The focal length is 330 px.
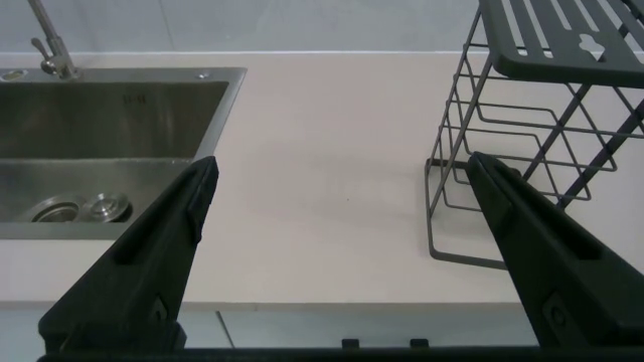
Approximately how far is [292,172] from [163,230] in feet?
1.065

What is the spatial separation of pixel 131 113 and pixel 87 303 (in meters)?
0.658

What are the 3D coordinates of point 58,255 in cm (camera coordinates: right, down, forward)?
(-26.4, 7.0, 32.6)

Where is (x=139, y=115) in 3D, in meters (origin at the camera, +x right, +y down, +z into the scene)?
(-0.348, -0.136, 0.622)

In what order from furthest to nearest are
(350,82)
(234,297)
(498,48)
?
1. (350,82)
2. (234,297)
3. (498,48)

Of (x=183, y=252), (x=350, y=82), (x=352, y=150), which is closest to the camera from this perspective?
(x=183, y=252)

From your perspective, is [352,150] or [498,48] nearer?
[498,48]

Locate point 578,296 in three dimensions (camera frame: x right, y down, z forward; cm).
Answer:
(5.8, 2.5, 7.3)

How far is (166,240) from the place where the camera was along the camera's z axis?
0.085 m

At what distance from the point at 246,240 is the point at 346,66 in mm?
436

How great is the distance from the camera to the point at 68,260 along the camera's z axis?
32.1 centimetres

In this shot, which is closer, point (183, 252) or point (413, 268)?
point (183, 252)

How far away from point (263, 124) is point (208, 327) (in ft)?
0.937

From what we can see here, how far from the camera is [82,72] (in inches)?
24.27

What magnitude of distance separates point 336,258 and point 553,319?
0.248 m

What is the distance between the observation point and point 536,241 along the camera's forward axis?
88mm

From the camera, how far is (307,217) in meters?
0.359

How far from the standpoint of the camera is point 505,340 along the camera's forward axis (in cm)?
37.8

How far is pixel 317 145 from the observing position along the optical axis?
1.485 feet

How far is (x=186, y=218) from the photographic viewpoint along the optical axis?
0.098m

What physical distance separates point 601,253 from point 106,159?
788 millimetres

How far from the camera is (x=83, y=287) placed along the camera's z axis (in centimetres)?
7.1
